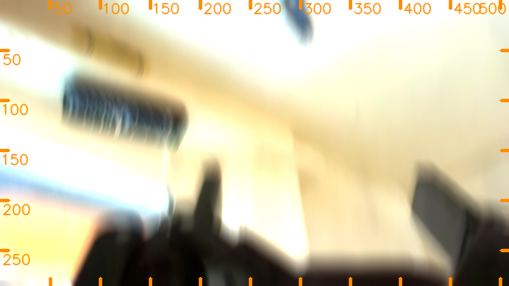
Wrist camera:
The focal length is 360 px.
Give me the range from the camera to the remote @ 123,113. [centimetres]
Maybe 39.7 centimetres.
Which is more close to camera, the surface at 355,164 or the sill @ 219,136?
The sill @ 219,136 is closer.
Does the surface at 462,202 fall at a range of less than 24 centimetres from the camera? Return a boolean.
True
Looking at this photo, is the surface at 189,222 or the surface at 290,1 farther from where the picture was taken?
The surface at 290,1 sits farther back.
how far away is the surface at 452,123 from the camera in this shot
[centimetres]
Its depth is about 57.5 centimetres.
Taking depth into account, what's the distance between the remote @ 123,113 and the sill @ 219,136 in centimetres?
Around 12.2 centimetres.
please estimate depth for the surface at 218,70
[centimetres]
Looks like 45.5 centimetres.
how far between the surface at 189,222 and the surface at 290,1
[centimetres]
About 33.6 centimetres.
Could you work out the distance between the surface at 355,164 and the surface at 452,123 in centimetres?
Straight line: 16.9 centimetres.
